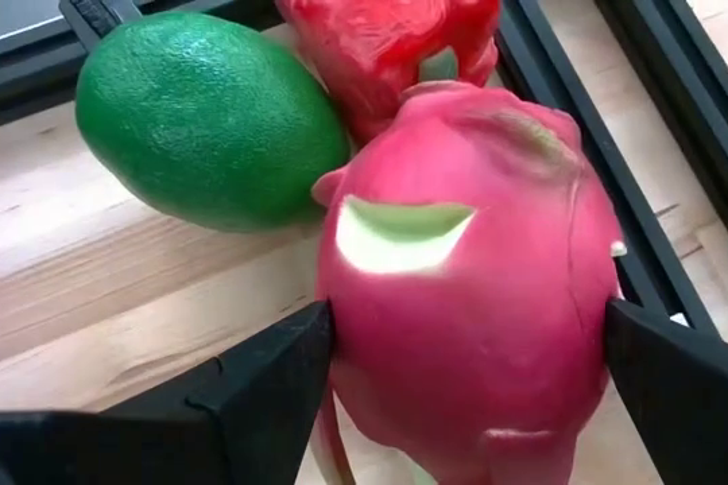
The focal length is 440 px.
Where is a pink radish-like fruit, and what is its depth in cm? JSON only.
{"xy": [469, 270], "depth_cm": 9.3}
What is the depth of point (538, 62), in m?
0.168
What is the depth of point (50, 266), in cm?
16.6
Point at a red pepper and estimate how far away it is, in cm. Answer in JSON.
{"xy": [395, 47], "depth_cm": 12.5}
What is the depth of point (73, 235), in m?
0.168
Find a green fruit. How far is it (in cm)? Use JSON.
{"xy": [206, 121], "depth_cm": 12.3}
